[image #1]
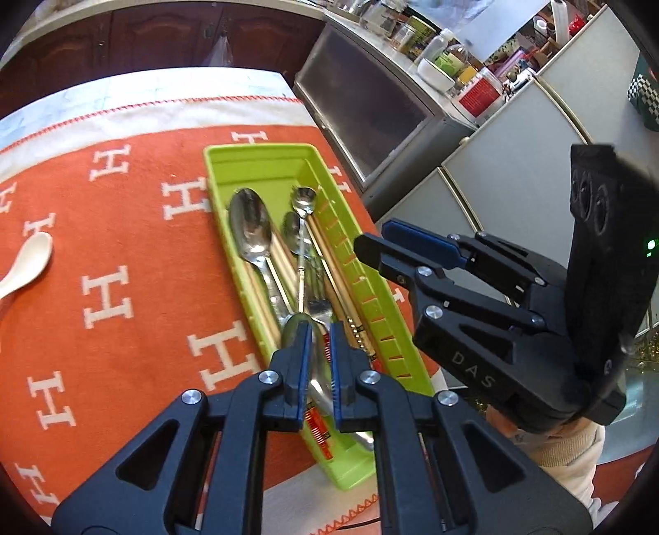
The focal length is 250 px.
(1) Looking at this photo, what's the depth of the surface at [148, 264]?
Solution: 17.3 cm
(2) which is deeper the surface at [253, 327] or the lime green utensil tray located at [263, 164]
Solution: the lime green utensil tray located at [263, 164]
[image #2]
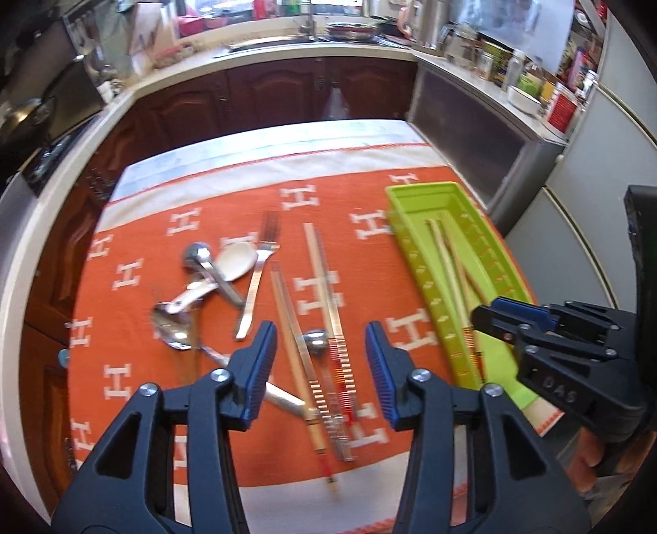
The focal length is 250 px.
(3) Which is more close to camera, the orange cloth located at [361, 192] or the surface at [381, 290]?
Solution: the surface at [381, 290]
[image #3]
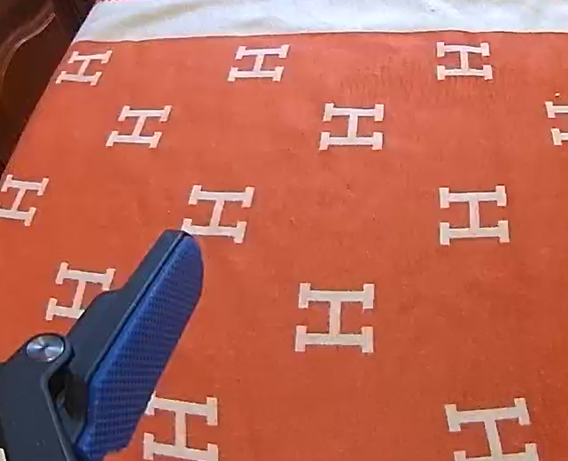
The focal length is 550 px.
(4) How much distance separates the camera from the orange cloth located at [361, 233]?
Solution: 35.3 cm
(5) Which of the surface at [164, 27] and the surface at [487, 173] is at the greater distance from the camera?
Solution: the surface at [164, 27]
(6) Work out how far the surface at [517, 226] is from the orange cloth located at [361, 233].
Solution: 10.2 cm
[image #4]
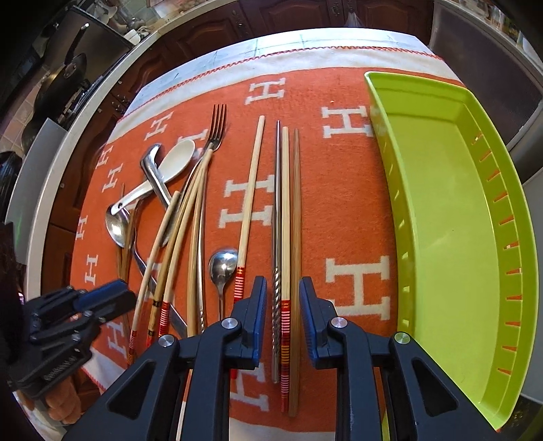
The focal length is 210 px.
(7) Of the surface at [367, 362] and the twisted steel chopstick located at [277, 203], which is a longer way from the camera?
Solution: the twisted steel chopstick located at [277, 203]
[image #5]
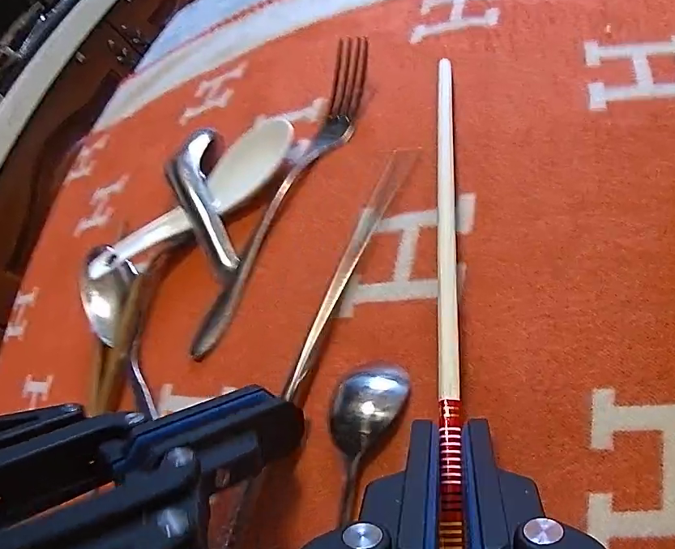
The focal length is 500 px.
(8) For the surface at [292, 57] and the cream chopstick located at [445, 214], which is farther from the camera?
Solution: the surface at [292, 57]
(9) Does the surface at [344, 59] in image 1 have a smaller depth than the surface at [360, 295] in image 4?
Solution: no
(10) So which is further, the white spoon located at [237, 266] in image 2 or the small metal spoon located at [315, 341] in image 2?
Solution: the white spoon
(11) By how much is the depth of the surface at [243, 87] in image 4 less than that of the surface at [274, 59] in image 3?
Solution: 22.8 cm
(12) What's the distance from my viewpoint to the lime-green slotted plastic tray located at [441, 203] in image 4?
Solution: 12.7 cm
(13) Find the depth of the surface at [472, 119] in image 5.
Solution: 18.5 cm
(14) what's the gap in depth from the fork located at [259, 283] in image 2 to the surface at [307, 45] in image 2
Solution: 39.9 cm
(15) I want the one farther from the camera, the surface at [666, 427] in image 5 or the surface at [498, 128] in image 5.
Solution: the surface at [498, 128] in image 5
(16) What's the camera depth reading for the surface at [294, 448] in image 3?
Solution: 29.3 cm
